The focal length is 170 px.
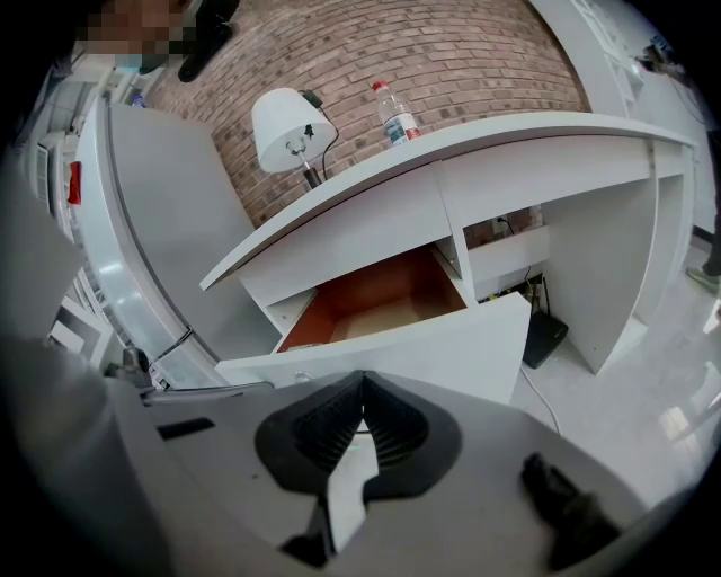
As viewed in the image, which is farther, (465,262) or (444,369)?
(465,262)

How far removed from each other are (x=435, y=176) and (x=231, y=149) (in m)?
0.990

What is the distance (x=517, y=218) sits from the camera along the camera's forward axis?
0.633 meters

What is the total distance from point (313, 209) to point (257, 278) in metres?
0.177

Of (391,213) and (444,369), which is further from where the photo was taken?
(391,213)

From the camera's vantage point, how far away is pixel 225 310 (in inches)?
16.77

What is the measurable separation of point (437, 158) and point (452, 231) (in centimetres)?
7.6

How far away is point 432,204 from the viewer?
6.22 inches

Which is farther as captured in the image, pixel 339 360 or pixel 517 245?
pixel 517 245

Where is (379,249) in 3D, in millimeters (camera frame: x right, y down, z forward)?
(17, -42, 190)

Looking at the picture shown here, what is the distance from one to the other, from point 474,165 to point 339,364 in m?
0.223

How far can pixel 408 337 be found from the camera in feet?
0.333

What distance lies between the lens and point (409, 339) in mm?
100

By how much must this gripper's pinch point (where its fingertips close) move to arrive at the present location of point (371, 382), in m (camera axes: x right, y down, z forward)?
(0.011, 0.006, -0.011)

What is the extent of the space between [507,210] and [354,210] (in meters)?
0.175

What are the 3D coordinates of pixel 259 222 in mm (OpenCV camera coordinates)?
(-509, -312, 727)

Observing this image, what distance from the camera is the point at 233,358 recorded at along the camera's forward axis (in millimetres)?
390

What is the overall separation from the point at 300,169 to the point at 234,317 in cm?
63.3

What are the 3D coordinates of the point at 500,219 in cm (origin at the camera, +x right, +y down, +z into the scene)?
(64.6, -31.9, 64.8)

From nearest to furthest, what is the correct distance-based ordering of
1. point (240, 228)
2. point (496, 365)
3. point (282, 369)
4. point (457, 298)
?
point (496, 365)
point (282, 369)
point (457, 298)
point (240, 228)

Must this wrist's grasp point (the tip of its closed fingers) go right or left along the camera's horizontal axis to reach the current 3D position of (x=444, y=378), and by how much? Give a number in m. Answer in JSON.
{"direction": "right", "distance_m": 0.063}

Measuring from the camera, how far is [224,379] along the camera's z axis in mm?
158

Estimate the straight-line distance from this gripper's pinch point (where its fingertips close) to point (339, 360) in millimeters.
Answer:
12

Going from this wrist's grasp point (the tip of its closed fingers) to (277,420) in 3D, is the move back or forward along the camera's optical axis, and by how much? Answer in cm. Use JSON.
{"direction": "back", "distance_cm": 5.8}

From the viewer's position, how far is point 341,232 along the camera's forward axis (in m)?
0.186

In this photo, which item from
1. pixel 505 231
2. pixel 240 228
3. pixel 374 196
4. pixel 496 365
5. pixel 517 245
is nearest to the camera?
pixel 496 365

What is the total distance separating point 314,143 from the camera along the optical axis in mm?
388
